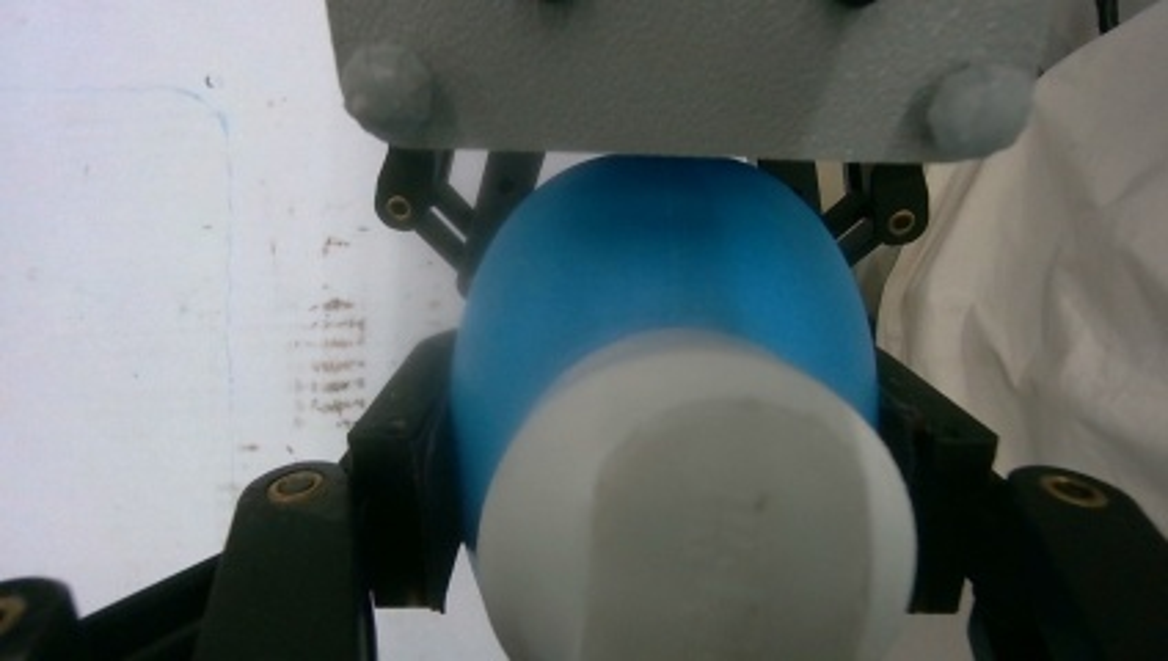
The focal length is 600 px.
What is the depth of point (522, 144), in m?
0.07
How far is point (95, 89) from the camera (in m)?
0.33
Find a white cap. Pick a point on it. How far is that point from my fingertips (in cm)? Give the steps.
Where the fingertips would meet: pixel (639, 365), depth ≈ 11.2 cm
White cap: pixel (695, 530), depth ≈ 5.8 cm
Forward = object depth - fingertip depth = 5.8 - 11.2 = -5.4 cm
Right of the fingertips ≈ 0.0 cm
Down from the fingertips ≈ 1.3 cm
Straight-line distance = √(forward² + right² + down²) = √((-5.4)² + 0.0² + 1.3²) = 5.6 cm
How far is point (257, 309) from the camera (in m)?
0.33
